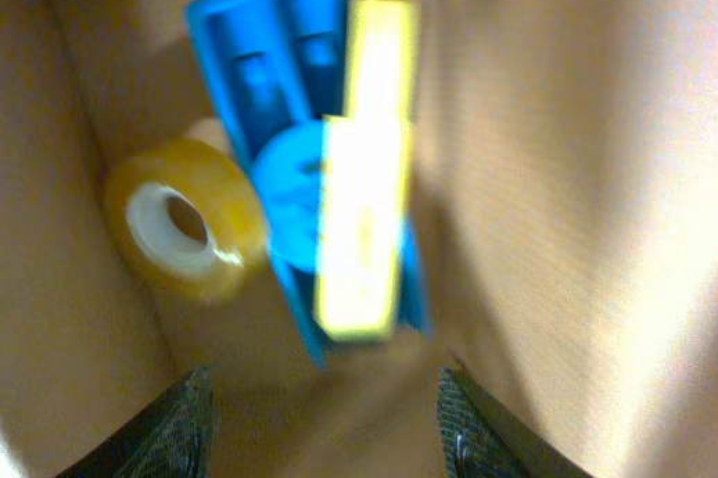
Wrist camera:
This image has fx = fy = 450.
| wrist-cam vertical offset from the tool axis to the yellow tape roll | 0.008 meters up. |
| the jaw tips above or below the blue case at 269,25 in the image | Below. |
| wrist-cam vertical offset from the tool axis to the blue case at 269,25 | 0.070 meters up. |
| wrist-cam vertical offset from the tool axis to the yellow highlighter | 0.037 meters up. |
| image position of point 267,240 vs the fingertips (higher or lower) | Higher. |
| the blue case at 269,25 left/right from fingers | 0.020 meters to the left. |
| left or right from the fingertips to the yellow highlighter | Right. |
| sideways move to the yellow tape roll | 0.054 meters to the left. |
